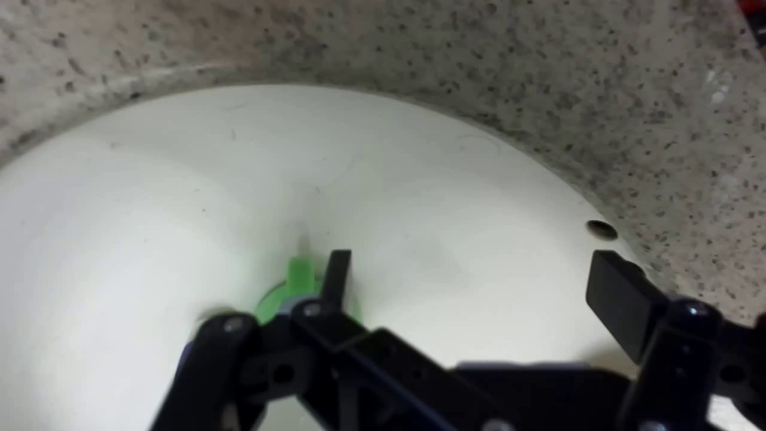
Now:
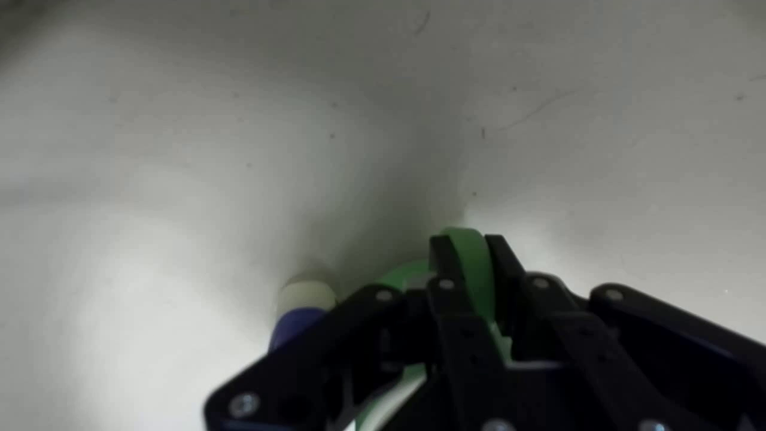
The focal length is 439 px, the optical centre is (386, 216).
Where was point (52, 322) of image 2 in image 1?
[22, 370]
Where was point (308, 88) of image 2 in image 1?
[178, 179]
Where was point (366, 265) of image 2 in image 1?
[255, 295]
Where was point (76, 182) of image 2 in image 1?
[23, 268]
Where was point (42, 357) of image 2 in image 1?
[19, 398]
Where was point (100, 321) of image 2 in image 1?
[58, 365]
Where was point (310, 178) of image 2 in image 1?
[195, 239]
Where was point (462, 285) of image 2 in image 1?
on the gripper
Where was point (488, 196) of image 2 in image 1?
[336, 231]
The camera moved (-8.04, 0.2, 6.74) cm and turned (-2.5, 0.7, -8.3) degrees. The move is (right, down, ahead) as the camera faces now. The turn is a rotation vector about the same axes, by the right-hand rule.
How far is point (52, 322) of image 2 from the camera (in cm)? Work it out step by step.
Match in image 1: (22, 370)
Lens distortion: small
Corrected for the turn = (22, 370) rotated by (2.5, -0.7, 8.3) degrees = (0, 296)
Parallax in x = 0 − 52 = -52 px
Pixels from centre = 0 − 386 = -386 px
Depth = (focal length × move right − pixels from centre × move ahead) ÷ parallax = (439 × (-8.04) − (-386) × 6.74) ÷ (-52) = (-3529.56 − (-2601.64)) ÷ (-52) = -927.92 ÷ (-52) = 17.8 cm
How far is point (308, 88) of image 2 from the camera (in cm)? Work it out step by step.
Match in image 1: (178, 179)
Lens distortion: small
Corrected for the turn = (178, 179) rotated by (2.5, -0.7, 8.3) degrees = (179, 129)
Parallax in x = 179 − 308 = -129 px
Pixels from centre = 179 − 386 = -207 px
Depth = (focal length × move right − pixels from centre × move ahead) ÷ parallax = (439 × (-8.04) − (-207) × 6.74) ÷ (-129) = (-3529.56 − (-1395.18)) ÷ (-129) = -2134.38 ÷ (-129) = 16.5 cm
